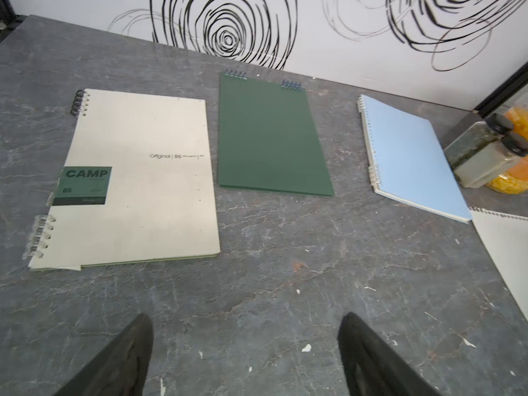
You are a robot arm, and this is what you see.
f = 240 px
Operator: Facing the camera, which way do I nudge the cream notebook at pixel (132, 210) so it gets nearer the dark green notebook at pixel (270, 147), my left or right?
Robot: Left
Operator: Would sliding the dark green notebook at pixel (270, 147) a little leftward in the image bring it nearer to the cream notebook at pixel (132, 210)?
Robot: Yes
Operator: Using the usual image convention with the origin at the top-left corner, which has a smaller row index: the cream notebook at pixel (132, 210) or the dark green notebook at pixel (270, 147)?
Robot: The dark green notebook
